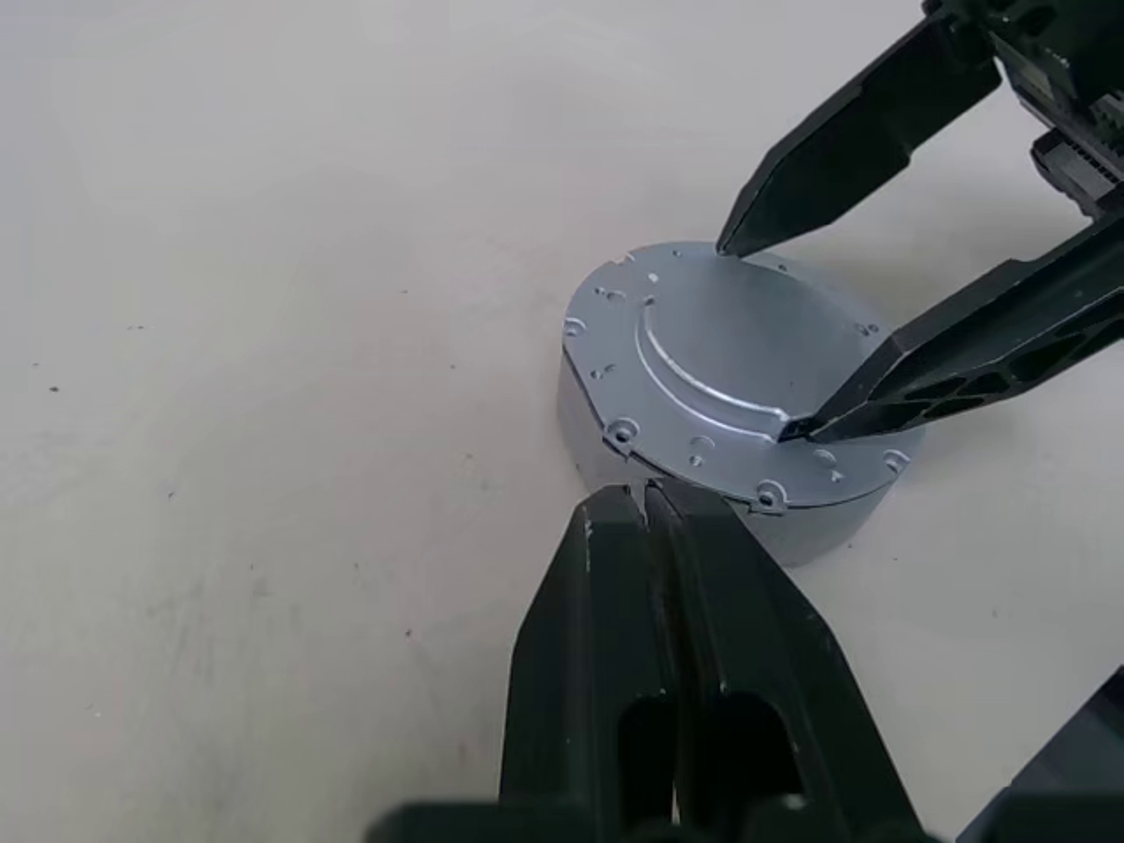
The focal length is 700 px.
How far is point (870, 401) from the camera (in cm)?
13.6
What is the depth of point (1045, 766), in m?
0.135
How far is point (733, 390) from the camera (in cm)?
15.2
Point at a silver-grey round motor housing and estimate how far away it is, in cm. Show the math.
Location: (696, 350)
Endpoints: (564, 323), (908, 460)
Size in pixels = √((908 − 564)² + (460 − 323)²) = 370 px
True size ≈ 8.3 cm
Depth = focal length × true size ÷ size in pixels = 700 × 8.3 ÷ 370 = 15.7 cm
